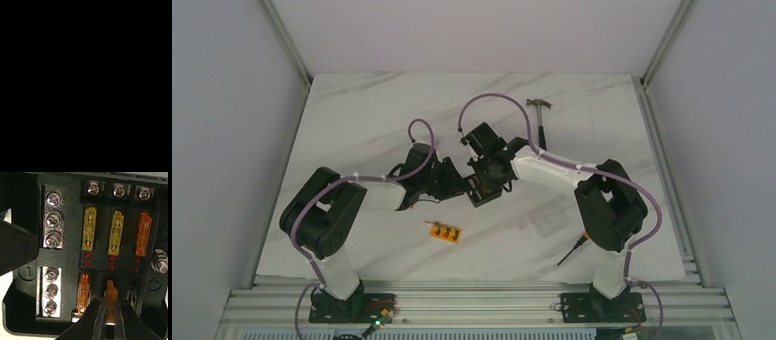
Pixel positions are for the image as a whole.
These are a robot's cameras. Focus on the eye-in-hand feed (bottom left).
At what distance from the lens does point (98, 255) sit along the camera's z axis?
14.4 cm

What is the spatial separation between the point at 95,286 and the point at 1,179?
66 mm

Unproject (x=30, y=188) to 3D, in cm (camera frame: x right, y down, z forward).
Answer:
(-2.4, -3.0, 13.6)

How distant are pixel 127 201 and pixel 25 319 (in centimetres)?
8.0

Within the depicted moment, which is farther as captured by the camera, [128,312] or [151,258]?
[151,258]

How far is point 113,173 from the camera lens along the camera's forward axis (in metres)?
0.139

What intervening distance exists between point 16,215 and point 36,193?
15mm

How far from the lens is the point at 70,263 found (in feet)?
0.482

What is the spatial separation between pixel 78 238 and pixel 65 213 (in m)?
0.013

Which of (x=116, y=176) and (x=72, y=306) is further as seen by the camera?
(x=72, y=306)

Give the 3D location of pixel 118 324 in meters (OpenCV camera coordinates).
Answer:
(0.014, 0.028, 0.116)

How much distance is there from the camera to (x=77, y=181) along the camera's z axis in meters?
0.131

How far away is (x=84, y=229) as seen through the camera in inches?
5.44

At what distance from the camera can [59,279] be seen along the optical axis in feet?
0.498

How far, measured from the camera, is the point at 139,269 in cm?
14.5

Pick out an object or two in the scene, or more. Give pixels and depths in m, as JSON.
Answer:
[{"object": "fuse box", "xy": [99, 248], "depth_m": 0.142}]

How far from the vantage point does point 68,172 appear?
0.126 meters
